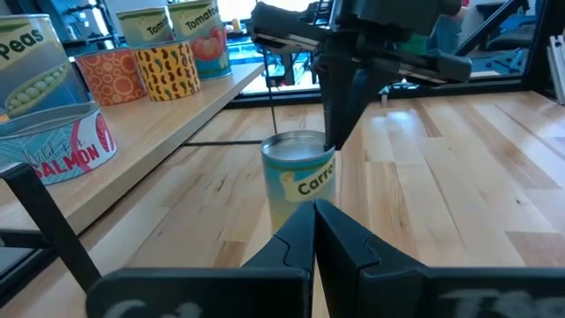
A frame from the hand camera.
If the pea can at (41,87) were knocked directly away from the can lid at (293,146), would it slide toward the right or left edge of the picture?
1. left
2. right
1
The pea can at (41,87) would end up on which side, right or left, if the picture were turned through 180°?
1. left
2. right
2
